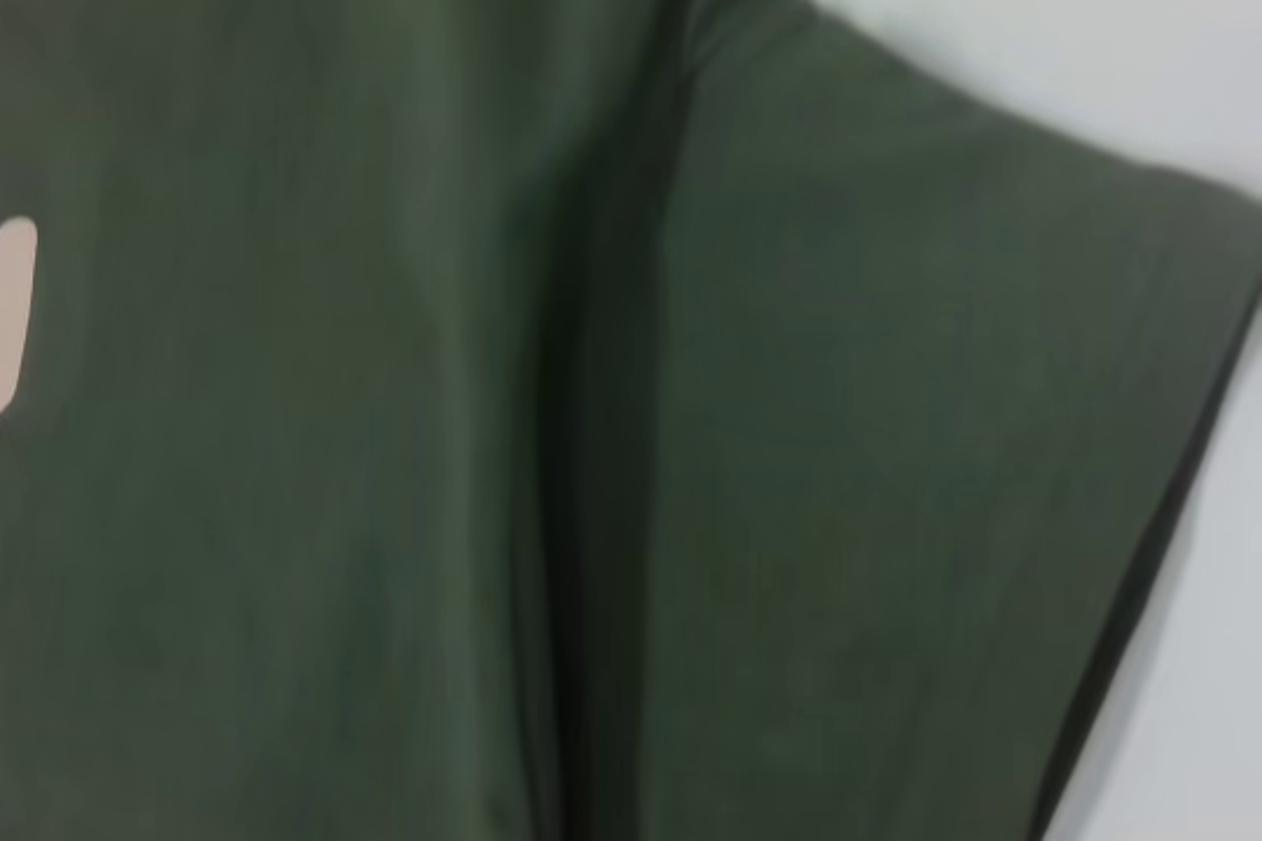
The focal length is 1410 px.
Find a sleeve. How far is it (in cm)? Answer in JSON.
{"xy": [900, 356], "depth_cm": 23.4}
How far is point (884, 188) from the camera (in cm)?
24.1
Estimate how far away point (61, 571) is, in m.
0.28
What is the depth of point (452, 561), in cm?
24.8
